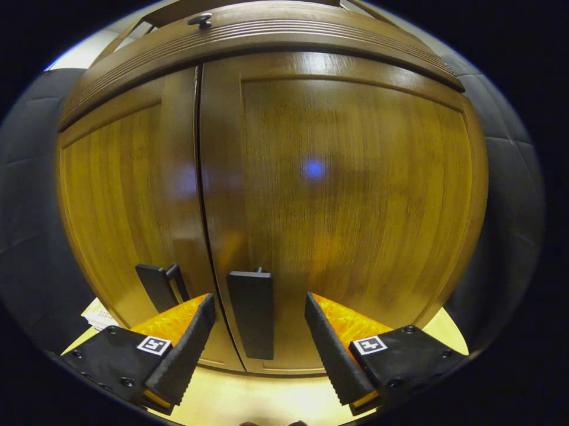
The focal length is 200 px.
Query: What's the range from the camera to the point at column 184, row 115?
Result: Roughly 11.3 centimetres.
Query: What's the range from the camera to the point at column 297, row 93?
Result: Roughly 10.8 centimetres.
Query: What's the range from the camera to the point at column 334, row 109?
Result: Roughly 10.9 centimetres.
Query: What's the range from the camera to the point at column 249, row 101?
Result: Roughly 11.0 centimetres.
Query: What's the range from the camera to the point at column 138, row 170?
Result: Roughly 12.7 centimetres.
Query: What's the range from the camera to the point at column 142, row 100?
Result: Roughly 10.5 centimetres.
